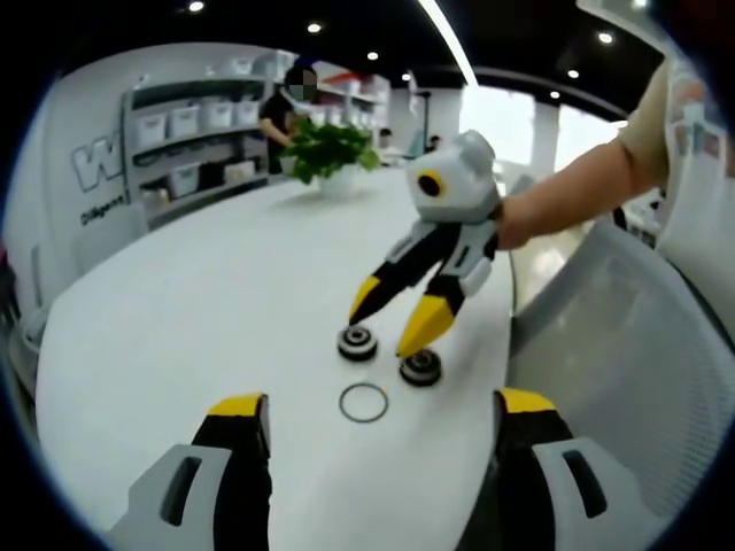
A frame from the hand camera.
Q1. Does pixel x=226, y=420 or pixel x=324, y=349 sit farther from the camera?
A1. pixel x=324, y=349

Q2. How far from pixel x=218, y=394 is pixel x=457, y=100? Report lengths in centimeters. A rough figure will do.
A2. 556

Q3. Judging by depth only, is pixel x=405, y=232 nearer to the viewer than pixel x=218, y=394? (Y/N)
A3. N

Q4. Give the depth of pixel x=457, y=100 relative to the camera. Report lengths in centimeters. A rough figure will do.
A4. 377

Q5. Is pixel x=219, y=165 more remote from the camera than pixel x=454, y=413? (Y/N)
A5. Y

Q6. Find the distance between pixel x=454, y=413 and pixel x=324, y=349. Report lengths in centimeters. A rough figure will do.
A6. 15

